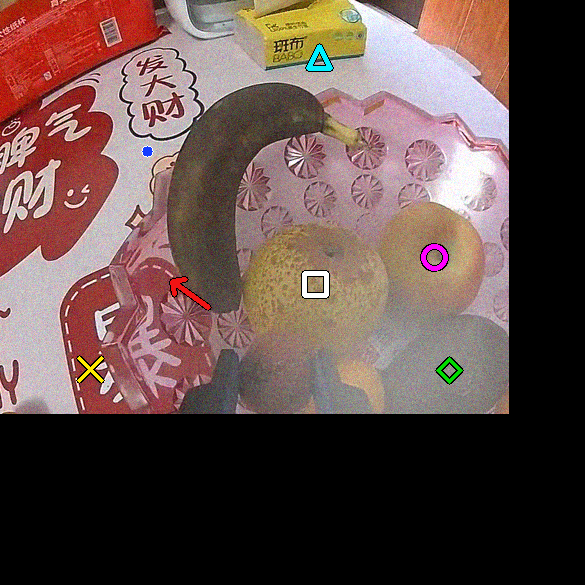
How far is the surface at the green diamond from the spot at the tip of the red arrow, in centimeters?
About 13.7 centimeters apart.

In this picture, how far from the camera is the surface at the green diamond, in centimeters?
Roughly 11.7 centimeters.

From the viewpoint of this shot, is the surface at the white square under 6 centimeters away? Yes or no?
no

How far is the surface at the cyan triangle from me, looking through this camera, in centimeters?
Estimated at 36.1 centimeters.

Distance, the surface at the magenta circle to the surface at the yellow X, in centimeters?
Best guess: 21.4 centimeters.

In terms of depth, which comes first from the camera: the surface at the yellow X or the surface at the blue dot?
The surface at the yellow X is nearer.

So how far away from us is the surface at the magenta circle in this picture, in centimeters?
The camera is 15.0 centimeters from the surface at the magenta circle.

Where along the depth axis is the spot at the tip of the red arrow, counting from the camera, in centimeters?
It's 14.7 centimeters away.

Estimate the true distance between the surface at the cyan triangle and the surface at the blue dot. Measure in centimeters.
Best guess: 22.5 centimeters.

